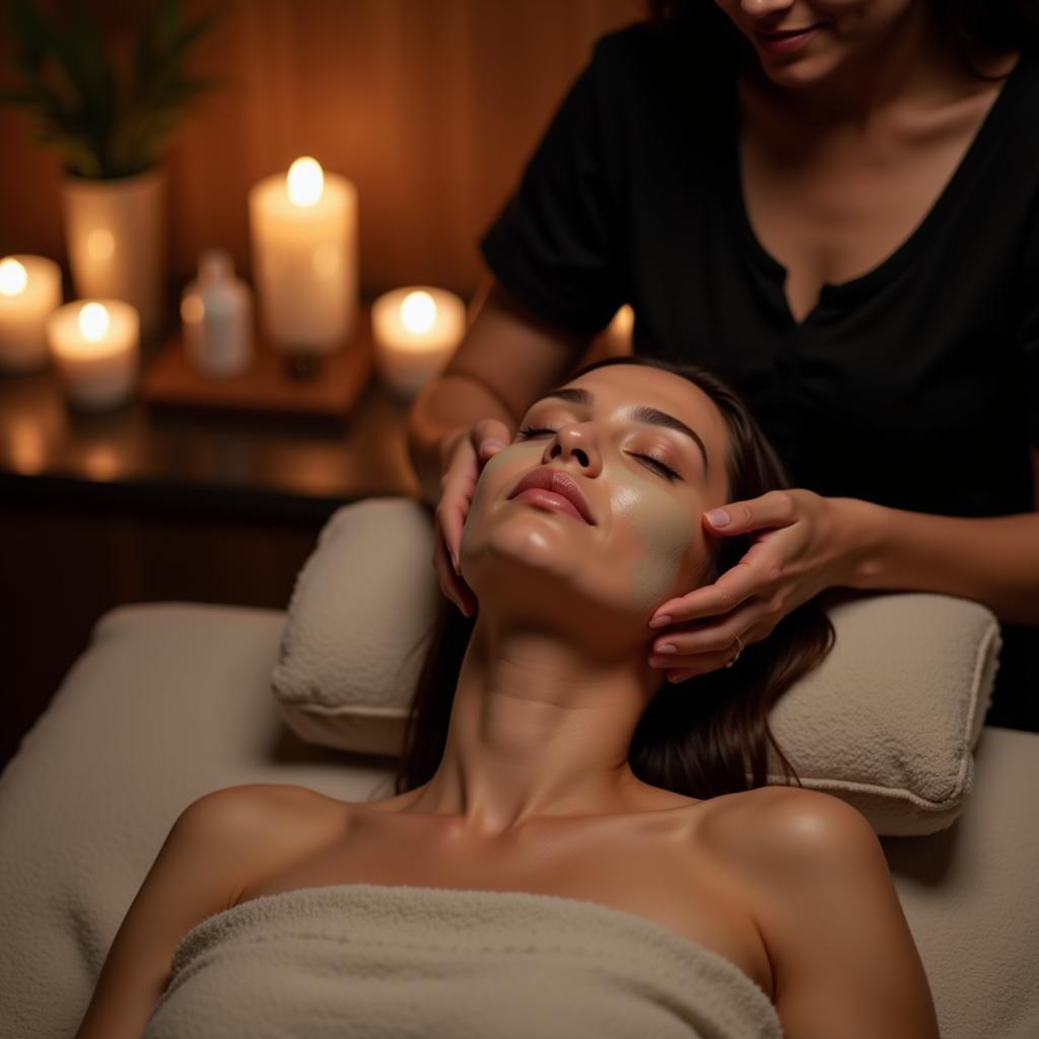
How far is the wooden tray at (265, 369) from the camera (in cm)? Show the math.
Opposite edges: (143, 394), (373, 362)
True span ~ 33.7 cm
Span in the image = sqrt((373 - 143)**2 + (394 - 362)**2) = 232 px
Focal length ~ 1530 px
Depth = focal length * true span / span in the image = 1530 * 33.7 / 232 = 222.2 cm
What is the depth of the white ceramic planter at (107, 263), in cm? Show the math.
Opposite edges: (143, 173), (143, 336)
True span ~ 24.3 cm
Span in the image = 336 - 173 = 163 px
Depth = focal length * true span / span in the image = 1530 * 24.3 / 163 = 228.1 cm
